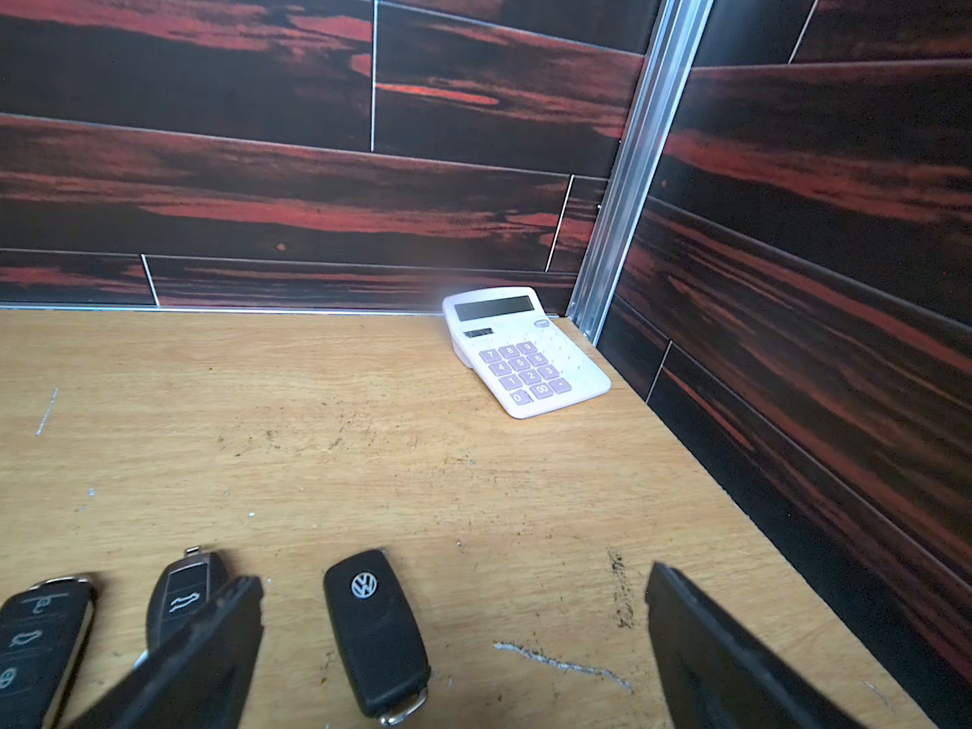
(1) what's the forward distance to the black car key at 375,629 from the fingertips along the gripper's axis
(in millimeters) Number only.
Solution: 53
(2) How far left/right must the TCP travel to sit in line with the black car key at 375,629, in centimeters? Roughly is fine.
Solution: left 3
